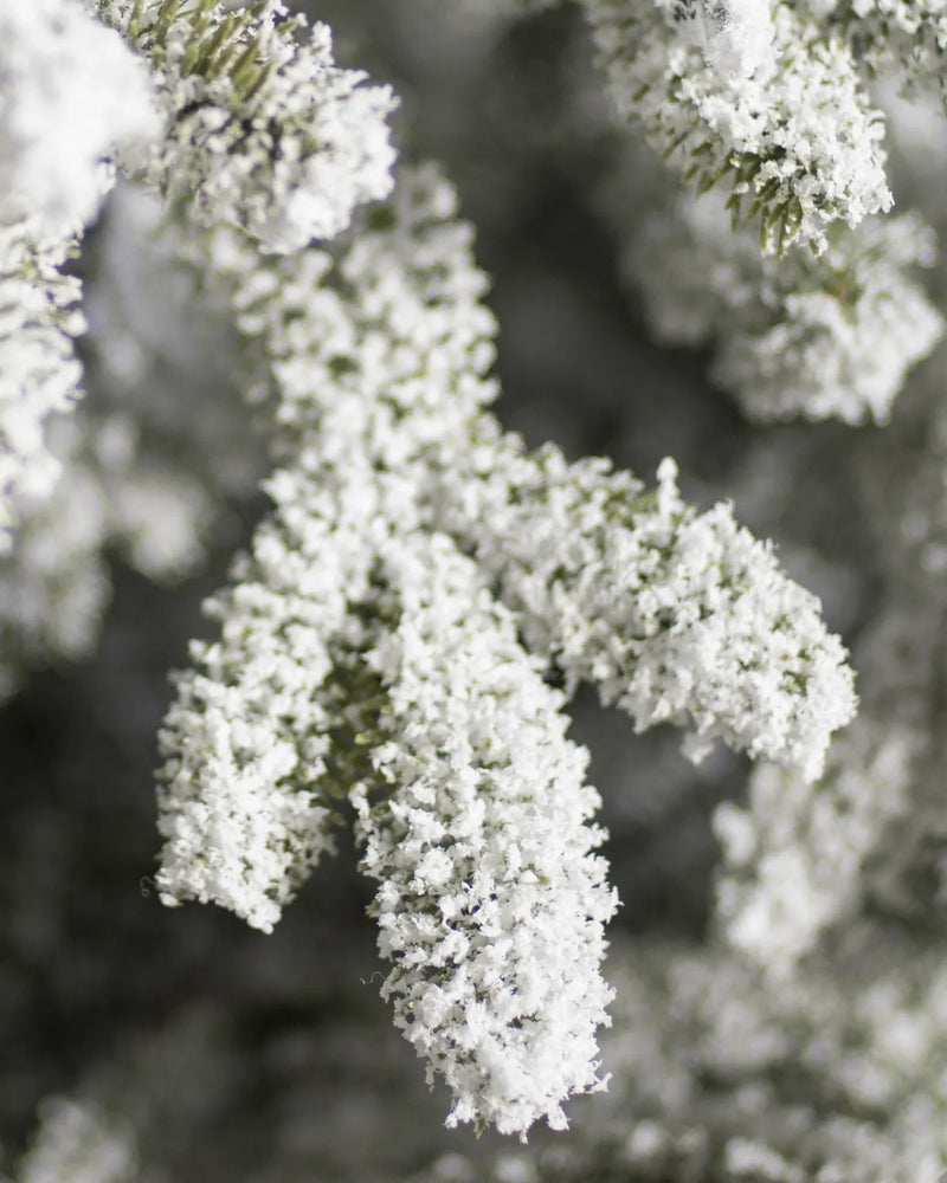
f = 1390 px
Input: Hey, how wide's the snow-dusted evergreen sprig at [450, 657] (millimeters)?
Output: About 112 millimeters
Input: camera to the snow-dusted evergreen sprig at [450, 657] distance pls
Answer in millimeters.
Output: About 238 millimeters
